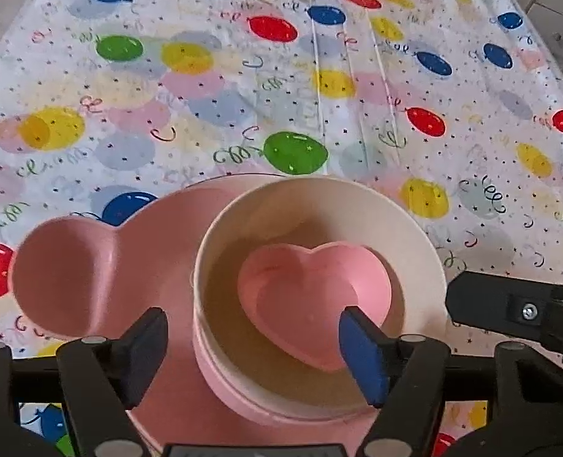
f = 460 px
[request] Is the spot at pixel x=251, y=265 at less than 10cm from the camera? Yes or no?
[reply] no
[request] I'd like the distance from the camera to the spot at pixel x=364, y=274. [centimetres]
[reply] Close to 23.1cm.
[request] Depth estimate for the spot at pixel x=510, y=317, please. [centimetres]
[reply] 11.6cm, roughly.
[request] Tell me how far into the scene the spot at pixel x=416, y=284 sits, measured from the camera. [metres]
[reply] 0.212m or so.
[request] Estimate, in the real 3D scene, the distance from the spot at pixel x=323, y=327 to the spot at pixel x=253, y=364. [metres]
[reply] About 0.045m apart.
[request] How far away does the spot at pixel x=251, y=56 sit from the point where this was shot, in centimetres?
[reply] Roughly 41.4cm from the viewpoint.
